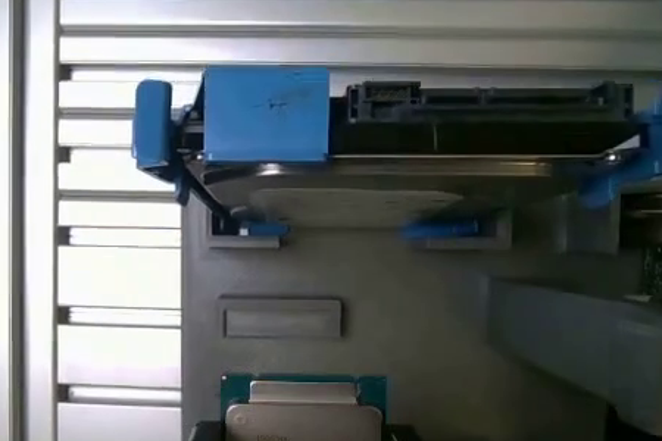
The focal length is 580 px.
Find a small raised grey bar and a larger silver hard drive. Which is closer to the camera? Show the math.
Small raised grey bar: at (280, 315), depth: about 26.6 cm
Larger silver hard drive: at (403, 155), depth: about 12.4 cm
Depths: 12.4 < 26.6
Closer to the camera: larger silver hard drive
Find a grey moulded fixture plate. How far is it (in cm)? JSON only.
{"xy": [403, 300], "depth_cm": 27.1}
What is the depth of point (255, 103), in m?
0.119
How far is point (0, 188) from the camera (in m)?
0.285
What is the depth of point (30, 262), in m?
0.290
